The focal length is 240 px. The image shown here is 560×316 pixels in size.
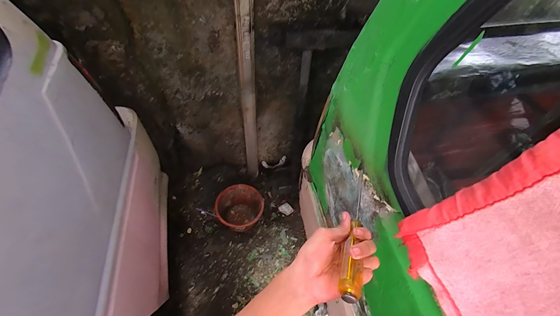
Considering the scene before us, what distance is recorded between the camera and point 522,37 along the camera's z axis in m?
0.573

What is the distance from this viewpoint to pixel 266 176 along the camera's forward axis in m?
1.678

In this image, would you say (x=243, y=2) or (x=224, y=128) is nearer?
(x=243, y=2)

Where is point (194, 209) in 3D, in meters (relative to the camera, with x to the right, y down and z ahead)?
(-0.551, 0.331, 1.553)

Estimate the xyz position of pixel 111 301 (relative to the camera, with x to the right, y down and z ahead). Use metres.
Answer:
(-0.443, 0.376, 0.632)

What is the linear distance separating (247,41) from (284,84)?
36.4cm

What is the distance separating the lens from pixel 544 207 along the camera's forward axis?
210mm

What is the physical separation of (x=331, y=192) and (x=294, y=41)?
652mm

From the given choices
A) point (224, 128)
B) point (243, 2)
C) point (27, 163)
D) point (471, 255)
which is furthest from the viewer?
point (224, 128)

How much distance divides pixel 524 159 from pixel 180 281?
1.501 meters

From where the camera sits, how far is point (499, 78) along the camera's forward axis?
0.767 metres

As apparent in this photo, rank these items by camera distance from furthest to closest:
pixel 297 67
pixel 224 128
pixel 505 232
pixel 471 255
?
pixel 224 128 → pixel 297 67 → pixel 471 255 → pixel 505 232

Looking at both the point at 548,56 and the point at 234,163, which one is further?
the point at 234,163

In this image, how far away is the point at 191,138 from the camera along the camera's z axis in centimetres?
144.1

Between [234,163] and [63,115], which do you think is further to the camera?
[234,163]

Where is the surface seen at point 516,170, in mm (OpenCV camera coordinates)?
(220, 11, 224)

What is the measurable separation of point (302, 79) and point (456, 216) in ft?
3.189

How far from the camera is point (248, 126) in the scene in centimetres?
134.5

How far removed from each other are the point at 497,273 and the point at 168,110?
4.275ft

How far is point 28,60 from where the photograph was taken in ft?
1.722

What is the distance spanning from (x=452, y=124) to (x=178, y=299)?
151.9 centimetres

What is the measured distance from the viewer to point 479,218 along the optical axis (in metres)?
0.259

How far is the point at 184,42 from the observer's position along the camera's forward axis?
39.41 inches
